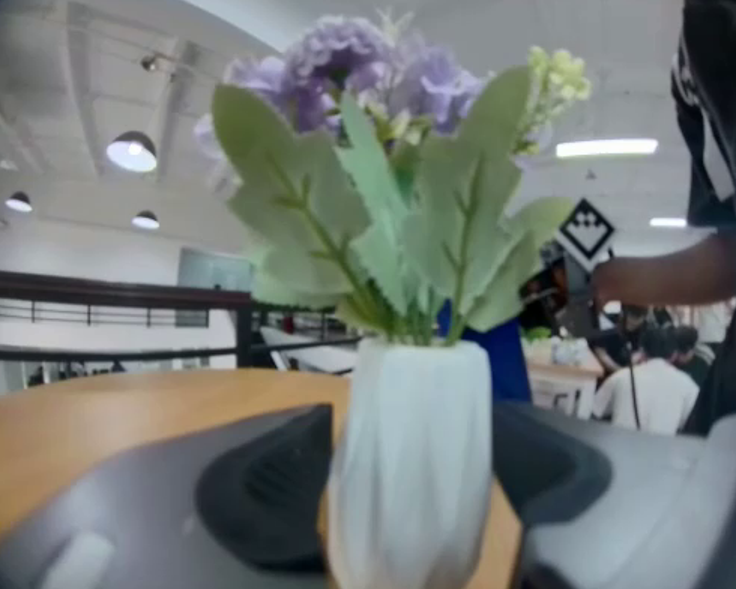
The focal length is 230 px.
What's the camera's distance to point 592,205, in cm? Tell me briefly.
The z-distance from the camera to point 592,205 is 16 centimetres.

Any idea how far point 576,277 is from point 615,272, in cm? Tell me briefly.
The straight-line distance between point 576,277 and point 615,272 is 7 centimetres.

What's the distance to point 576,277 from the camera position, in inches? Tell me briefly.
Measured from the camera, point 576,277 is 7 inches away.

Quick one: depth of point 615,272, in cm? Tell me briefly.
Measured from the camera, point 615,272 is 17 centimetres away.

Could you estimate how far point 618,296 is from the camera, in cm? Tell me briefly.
Point 618,296 appears at a camera distance of 17 centimetres.

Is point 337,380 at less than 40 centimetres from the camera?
No

